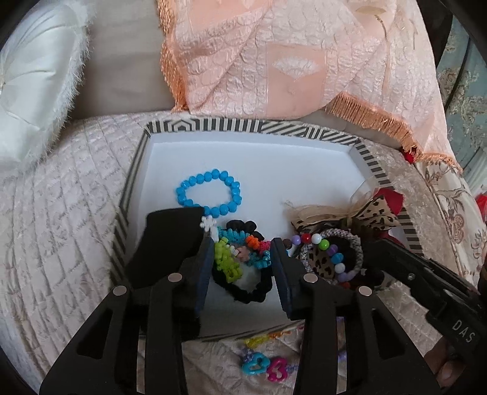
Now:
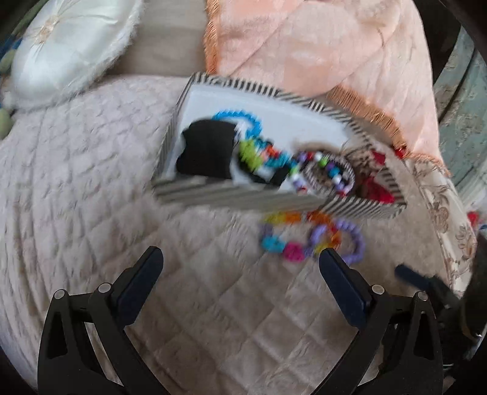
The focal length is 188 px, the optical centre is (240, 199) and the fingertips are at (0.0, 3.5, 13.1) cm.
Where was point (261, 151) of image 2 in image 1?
[239, 248]
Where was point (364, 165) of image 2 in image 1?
[377, 221]
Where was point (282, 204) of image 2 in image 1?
[261, 333]
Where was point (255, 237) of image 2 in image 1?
[235, 360]
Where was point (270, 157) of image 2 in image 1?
[252, 253]
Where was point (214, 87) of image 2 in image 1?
[179, 133]
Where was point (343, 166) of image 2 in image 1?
[351, 241]
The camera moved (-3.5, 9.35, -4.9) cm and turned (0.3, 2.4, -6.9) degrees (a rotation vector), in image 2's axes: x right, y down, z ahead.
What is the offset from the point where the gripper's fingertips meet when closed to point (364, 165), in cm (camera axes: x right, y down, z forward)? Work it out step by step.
In image 1: (377, 221)
Lens distortion: too large to triangulate
Depth by eye ≈ 22.1 cm
Right of the camera ≈ 17.4 cm
Down from the camera ≈ -4.8 cm
Offset = (right, down, depth) - fingertips = (17.4, -4.8, 22.1) - (0.0, 3.5, 13.1) = (17.4, -8.3, 9.0) cm
Is that point where the fingertips would close? no
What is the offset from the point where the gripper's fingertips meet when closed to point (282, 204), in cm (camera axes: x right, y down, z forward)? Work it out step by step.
In image 1: (261, 333)
Lens distortion: too large to triangulate
Depth by eye ≈ 16.0 cm
Right of the camera = (x - centre x) * depth / focal length = (282 - 240) * 16.0 / 188 = 3.6 cm
Down from the camera = (y - centre y) * depth / focal length = (204 - 199) * 16.0 / 188 = 0.4 cm
Offset = (right, down, depth) - fingertips = (3.6, 0.4, 16.0) - (0.0, 3.5, 13.1) = (3.6, -3.1, 2.9) cm
Is that point where the fingertips would close? no
